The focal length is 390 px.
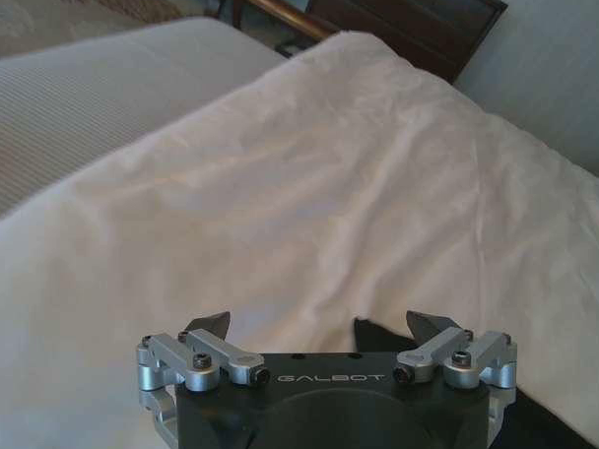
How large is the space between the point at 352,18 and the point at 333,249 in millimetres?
2580

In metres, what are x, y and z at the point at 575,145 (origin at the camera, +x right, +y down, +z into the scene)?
(2.129, -0.611, 2.987)

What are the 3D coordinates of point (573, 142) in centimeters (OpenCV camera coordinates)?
(210.8, -63.2, 298.0)

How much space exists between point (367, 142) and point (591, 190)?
81.2cm

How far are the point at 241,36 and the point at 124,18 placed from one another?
119.4 centimetres

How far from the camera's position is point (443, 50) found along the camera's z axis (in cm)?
253.1

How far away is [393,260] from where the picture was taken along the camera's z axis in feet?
1.632

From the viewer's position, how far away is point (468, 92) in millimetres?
3024

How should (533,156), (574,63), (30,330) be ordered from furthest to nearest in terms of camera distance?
(574,63), (533,156), (30,330)

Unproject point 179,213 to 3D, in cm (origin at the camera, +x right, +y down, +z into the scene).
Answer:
(-12.1, -1.1, 39.2)

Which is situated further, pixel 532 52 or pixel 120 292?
pixel 532 52

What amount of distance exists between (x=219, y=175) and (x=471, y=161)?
23.83 inches

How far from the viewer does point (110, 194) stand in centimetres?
36.3

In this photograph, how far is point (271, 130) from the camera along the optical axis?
589 mm

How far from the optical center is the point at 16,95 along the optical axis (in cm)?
70.4

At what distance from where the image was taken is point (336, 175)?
59.0 cm

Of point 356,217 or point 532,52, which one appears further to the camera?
point 532,52

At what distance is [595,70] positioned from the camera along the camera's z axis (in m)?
2.713

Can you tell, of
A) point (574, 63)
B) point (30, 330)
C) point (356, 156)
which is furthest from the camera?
point (574, 63)

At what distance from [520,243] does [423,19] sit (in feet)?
7.474

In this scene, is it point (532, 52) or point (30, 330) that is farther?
point (532, 52)

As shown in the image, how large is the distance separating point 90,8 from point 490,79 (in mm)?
2693

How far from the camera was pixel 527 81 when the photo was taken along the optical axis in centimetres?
287.1
